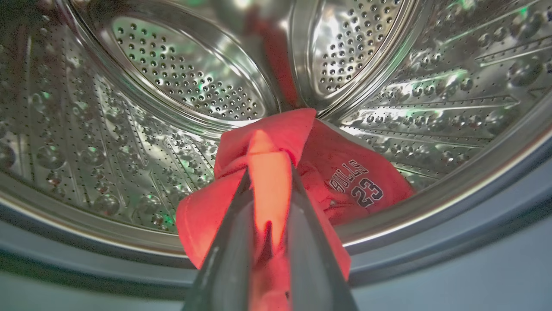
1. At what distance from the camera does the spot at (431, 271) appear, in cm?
14.0
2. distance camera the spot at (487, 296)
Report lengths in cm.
11.3
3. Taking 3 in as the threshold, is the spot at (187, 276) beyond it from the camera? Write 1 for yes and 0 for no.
1
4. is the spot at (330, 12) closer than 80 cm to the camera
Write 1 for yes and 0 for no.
1
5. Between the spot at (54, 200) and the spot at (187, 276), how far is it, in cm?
11.0
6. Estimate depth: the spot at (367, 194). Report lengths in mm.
261
